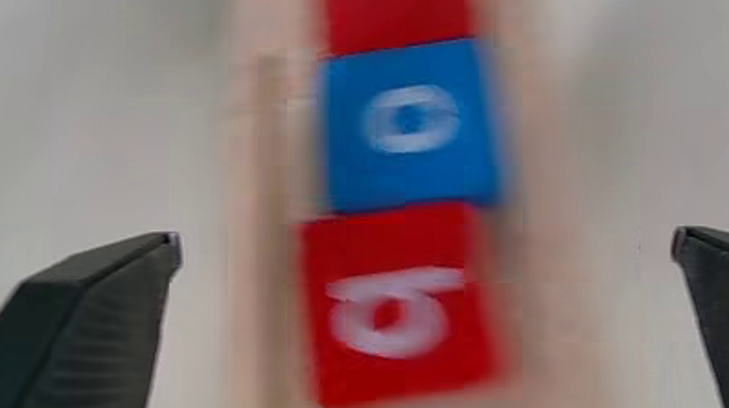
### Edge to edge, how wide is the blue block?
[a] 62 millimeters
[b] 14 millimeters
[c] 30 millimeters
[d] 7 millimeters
c

